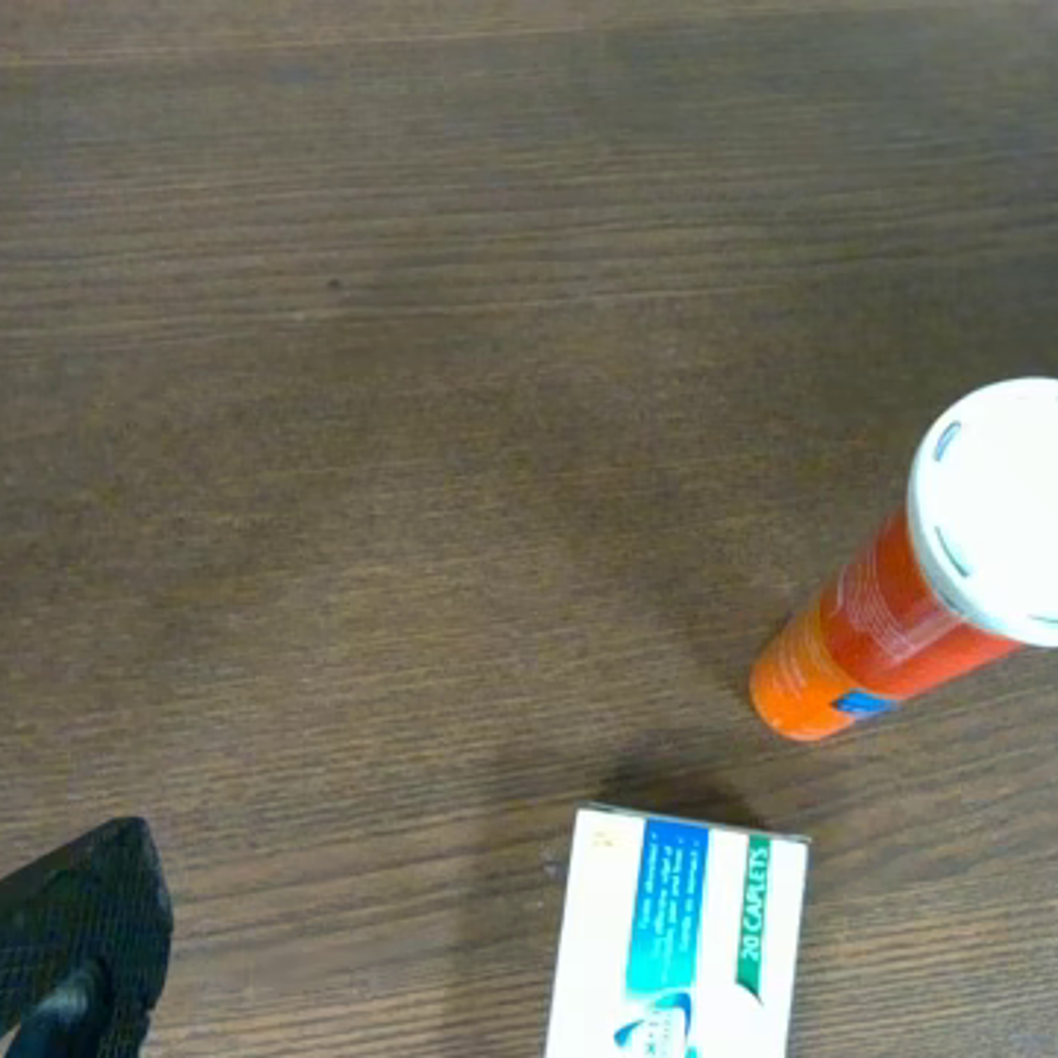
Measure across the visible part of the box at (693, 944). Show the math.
Physical size ≈ 4.9 cm
Endpoints: (559, 930), (793, 955)
Size in the image = sqrt((793 - 559)^2 + (955 - 930)^2) = 235 px
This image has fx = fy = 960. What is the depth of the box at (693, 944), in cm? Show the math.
Depth = focal length * physical size / size in the image = 960 * 4.9 / 235 = 20.0 cm
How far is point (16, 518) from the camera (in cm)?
24.9
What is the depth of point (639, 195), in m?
0.29
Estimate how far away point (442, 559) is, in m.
0.25
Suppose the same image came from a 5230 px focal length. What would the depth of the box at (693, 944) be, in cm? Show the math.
Depth = focal length * physical size / size in the image = 5230 * 4.9 / 235 = 109.1 cm
